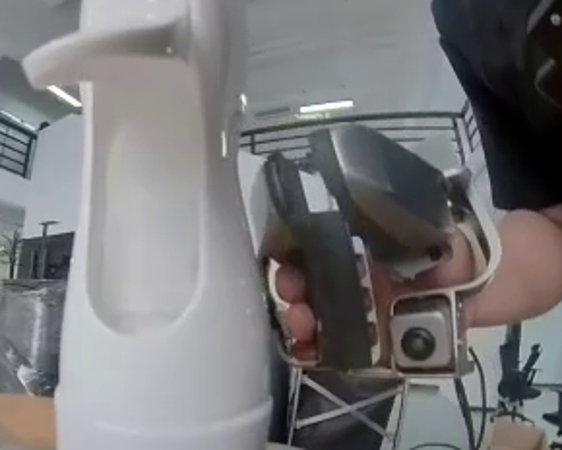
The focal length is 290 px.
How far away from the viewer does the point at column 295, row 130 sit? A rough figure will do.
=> 625 centimeters
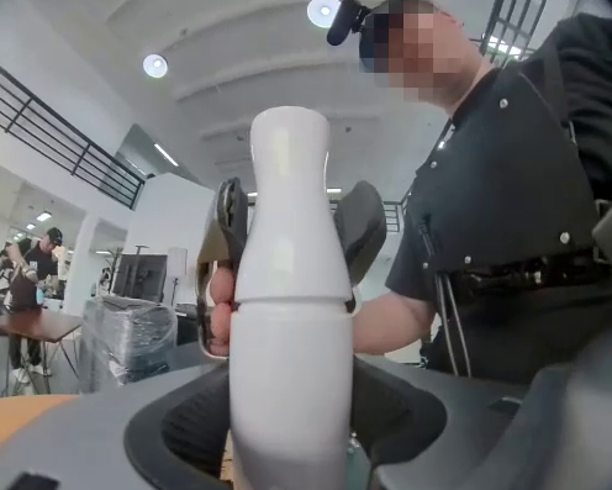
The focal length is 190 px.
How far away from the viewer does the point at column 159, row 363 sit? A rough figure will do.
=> 118 centimeters
